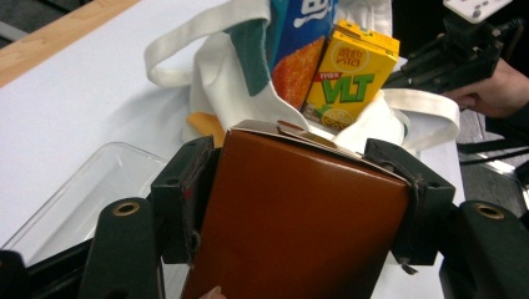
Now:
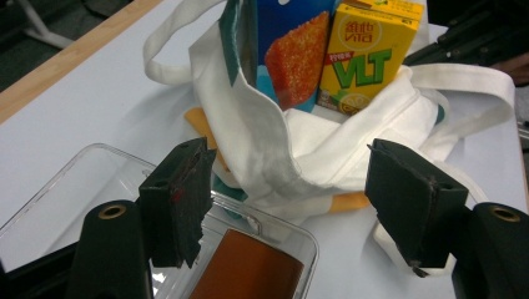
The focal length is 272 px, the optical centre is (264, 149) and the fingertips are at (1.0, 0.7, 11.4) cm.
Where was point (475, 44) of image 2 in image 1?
[430, 75]
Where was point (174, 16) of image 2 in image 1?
[192, 24]
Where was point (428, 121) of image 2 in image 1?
[399, 136]
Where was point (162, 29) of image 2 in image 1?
[176, 34]
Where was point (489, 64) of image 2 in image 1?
[440, 92]
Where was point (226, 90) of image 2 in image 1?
[243, 98]
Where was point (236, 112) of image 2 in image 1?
[254, 119]
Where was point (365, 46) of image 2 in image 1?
[352, 69]
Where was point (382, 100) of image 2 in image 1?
[367, 116]
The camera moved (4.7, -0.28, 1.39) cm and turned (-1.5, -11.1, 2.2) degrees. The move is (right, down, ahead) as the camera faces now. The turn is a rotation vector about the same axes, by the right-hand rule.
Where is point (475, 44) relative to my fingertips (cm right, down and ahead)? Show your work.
Match in image 1: (430, 75)
Lens distortion: small
With the camera's turn undone = (430, 75) rotated by (1.5, 11.1, -2.2) degrees = (511, 46)
Parallax in x = 511 - 475 = 36 px
Pixels from centre = 511 - 264 = 247 px
Depth = (focal length · move right - pixels from centre · move ahead) / parallax = (272 · 4.7 - 247 · 1.39) / 36 = (1278.4 - 343.33) / 36 = 935.07 / 36 = 26.0 cm
Right of the camera ≈ 20.5 cm
Down from the camera ≈ -10.2 cm
From the fingertips = (right, down, depth) - fingertips = (20.5, -10.2, 26.0) - (1.0, 0.7, 11.4) = (19.5, -10.9, 14.6) cm
Between the fingers? no
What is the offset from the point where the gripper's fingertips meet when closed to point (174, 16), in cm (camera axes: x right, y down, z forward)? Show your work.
Match in image 1: (192, 24)
Lens distortion: small
With the camera's turn undone = (192, 24) rotated by (1.5, 11.1, -2.2) degrees = (241, 21)
Parallax in x = 241 - 174 = 67 px
Pixels from centre = 241 - 264 = -23 px
Depth = (focal length · move right - pixels from centre · move ahead) / parallax = (272 · 4.7 - (-23) · 1.39) / 67 = (1278.4 - (-31.97)) / 67 = 1310.37 / 67 = 19.6 cm
Right of the camera ≈ -6.6 cm
Down from the camera ≈ -9.7 cm
From the fingertips = (right, down, depth) - fingertips = (-6.6, -9.7, 19.6) - (1.0, 0.7, 11.4) = (-7.6, -10.4, 8.2) cm
Between the fingers? no
